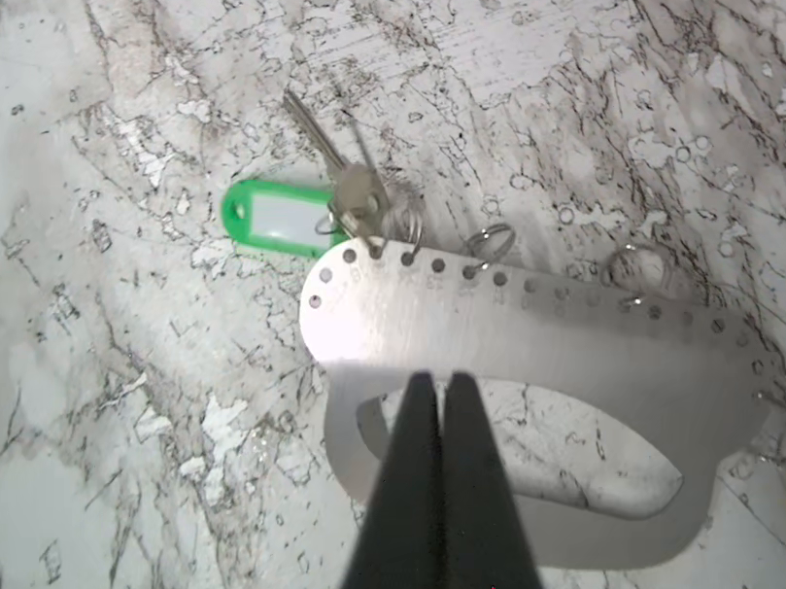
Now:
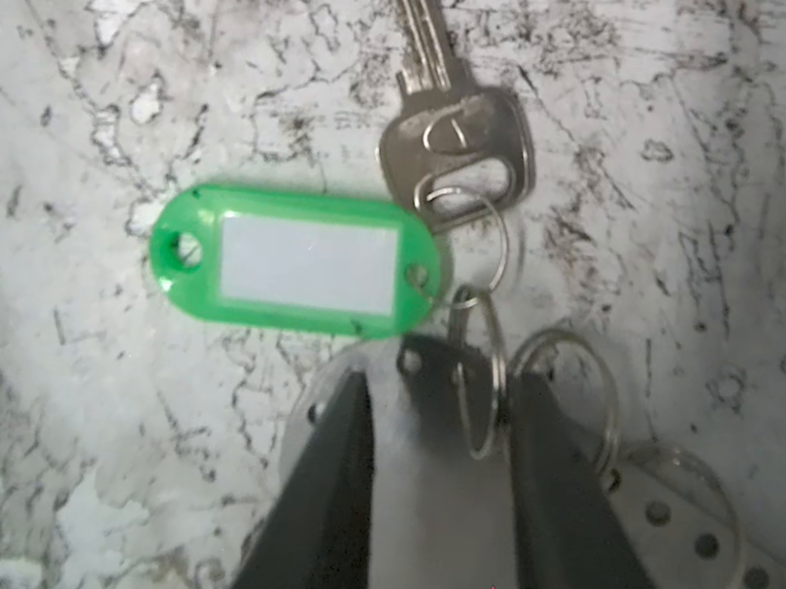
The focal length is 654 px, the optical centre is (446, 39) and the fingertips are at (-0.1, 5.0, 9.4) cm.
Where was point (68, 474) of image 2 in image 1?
[201, 402]
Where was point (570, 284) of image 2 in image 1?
[401, 193]
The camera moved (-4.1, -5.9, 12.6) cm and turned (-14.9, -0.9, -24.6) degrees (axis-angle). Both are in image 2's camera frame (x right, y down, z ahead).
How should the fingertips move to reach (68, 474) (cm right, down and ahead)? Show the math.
In image 1: (201, 402)
Lens distortion: small
With the camera's turn undone = (201, 402) rotated by (14.9, 0.9, 24.6) degrees = (148, 90)
Shift in y = 90 - 474 = -384 px
Pixels from centre = 90 - 39 = 51 px
Depth = (focal length * move down - pixels from centre * move ahead) / shift = (654 * (-5.9) - 51 * 12.6) / (-384) = (-3858.6 - 642.6) / (-384) = -4501.2 / (-384) = 11.7 cm
Right of the camera: about -6.8 cm
Down from the camera: about 7.3 cm
From the fingertips = (right, down, depth) - fingertips = (-6.8, 7.3, 11.7) - (-0.1, 5.0, 9.4) = (-6.7, 2.3, 2.3) cm
Between the fingers? no
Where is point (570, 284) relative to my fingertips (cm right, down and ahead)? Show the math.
In image 1: (401, 193)
Lens distortion: small
With the camera's turn undone = (401, 193) rotated by (14.9, 0.9, 24.6) degrees = (389, -4)
Shift in y = -4 - 284 = -288 px
Pixels from centre = -4 - 39 = -43 px
Depth = (focal length * move down - pixels from centre * move ahead) / shift = (654 * (-5.9) - (-43) * 12.6) / (-288) = (-3858.6 - (-541.8)) / (-288) = -3316.8 / (-288) = 11.5 cm
Right of the camera: about 2.2 cm
Down from the camera: about 4.0 cm
From the fingertips = (right, down, depth) - fingertips = (2.2, 4.0, 11.5) - (-0.1, 5.0, 9.4) = (2.3, -1.0, 2.1) cm
Between the fingers? no
